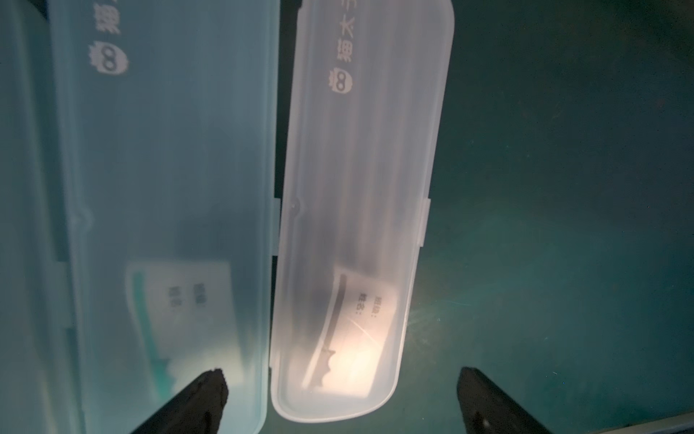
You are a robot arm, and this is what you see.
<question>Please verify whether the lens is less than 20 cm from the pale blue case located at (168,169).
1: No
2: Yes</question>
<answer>2</answer>
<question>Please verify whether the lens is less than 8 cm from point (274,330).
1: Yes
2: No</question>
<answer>2</answer>
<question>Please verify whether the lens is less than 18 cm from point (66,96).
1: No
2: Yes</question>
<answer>2</answer>
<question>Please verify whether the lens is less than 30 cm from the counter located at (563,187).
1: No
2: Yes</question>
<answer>2</answer>
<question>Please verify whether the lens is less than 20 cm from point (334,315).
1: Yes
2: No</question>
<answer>1</answer>
